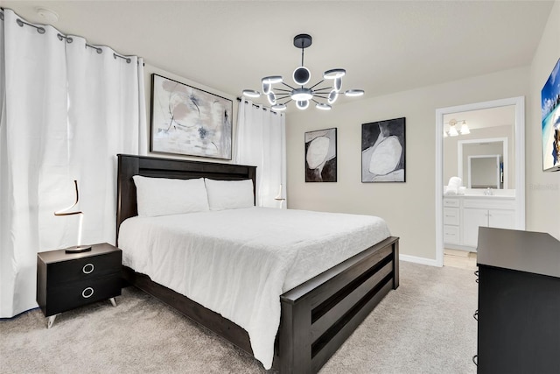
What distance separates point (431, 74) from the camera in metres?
3.26

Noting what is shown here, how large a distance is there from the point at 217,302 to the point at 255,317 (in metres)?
0.35

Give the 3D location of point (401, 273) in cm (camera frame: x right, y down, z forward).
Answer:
(152, 109, 326)

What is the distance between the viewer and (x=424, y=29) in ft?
7.50

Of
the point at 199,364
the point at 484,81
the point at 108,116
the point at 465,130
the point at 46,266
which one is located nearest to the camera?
the point at 199,364

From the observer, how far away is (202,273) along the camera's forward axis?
1768 mm

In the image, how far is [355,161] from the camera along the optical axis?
4.34 meters

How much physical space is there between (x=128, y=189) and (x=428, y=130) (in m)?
3.88

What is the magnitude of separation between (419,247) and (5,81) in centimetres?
484

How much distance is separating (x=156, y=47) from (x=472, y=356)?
3720mm

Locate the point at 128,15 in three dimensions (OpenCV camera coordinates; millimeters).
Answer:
(-1268, -1432, 2170)

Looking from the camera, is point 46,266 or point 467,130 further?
point 467,130

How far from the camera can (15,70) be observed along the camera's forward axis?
213 centimetres

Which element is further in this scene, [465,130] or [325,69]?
[465,130]

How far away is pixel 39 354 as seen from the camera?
5.44 feet

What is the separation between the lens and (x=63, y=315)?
2150 mm

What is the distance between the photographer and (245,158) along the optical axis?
4340 millimetres

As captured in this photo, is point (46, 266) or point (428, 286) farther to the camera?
point (428, 286)

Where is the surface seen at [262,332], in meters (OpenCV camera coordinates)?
(-0.09, 0.75, 1.34)

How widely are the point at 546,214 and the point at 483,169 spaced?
11.0 ft

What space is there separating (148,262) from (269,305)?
4.58 ft

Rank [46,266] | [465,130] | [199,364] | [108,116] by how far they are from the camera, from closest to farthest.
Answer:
[199,364]
[46,266]
[108,116]
[465,130]

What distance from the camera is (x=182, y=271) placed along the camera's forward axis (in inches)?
75.4
